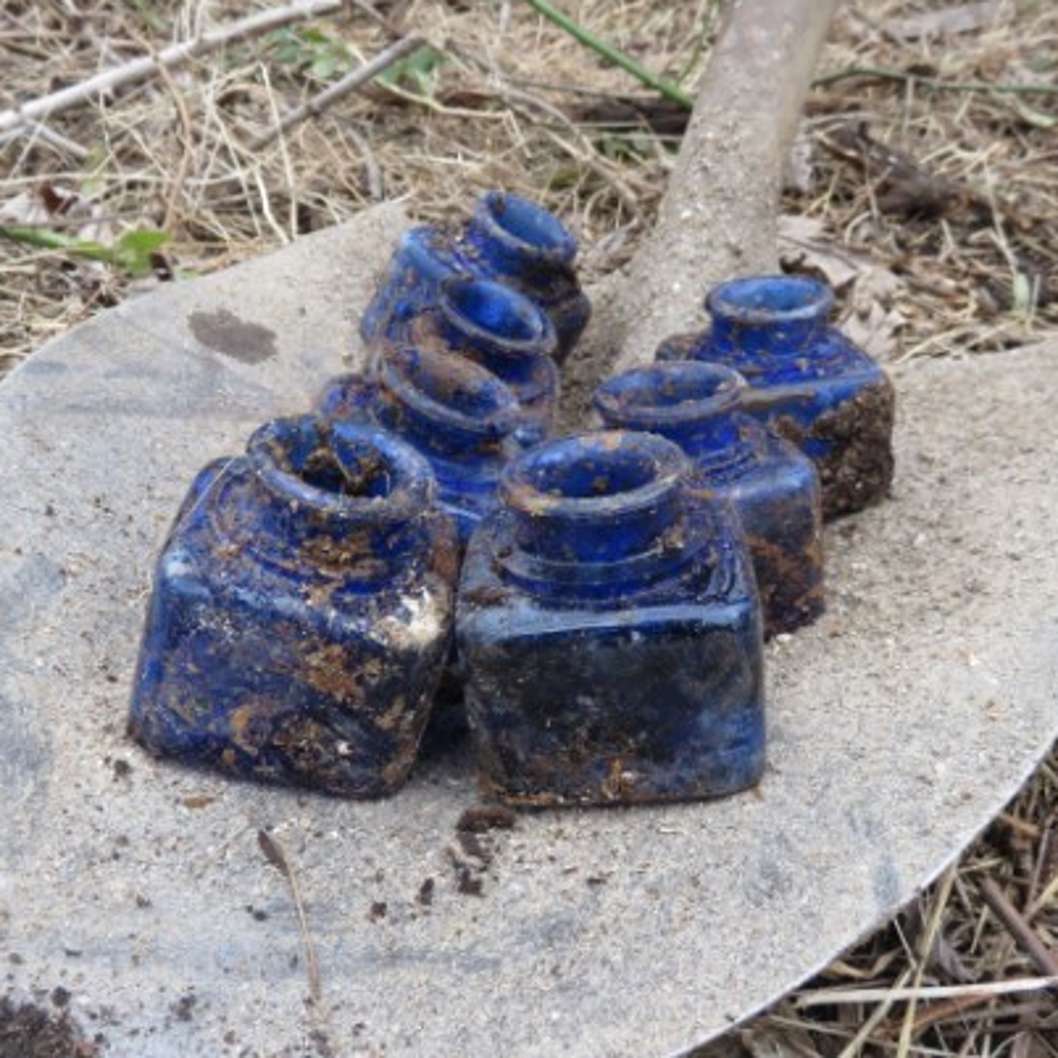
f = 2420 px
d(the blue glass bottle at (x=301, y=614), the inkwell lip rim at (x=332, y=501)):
1.9 centimeters
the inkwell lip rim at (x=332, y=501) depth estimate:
38.8 centimeters
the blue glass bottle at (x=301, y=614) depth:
38.9 centimeters
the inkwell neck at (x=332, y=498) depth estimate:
38.9 centimeters
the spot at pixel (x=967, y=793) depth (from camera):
39.0 centimeters
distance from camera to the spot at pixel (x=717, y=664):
38.9 centimeters
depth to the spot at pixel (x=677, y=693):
39.1 centimeters
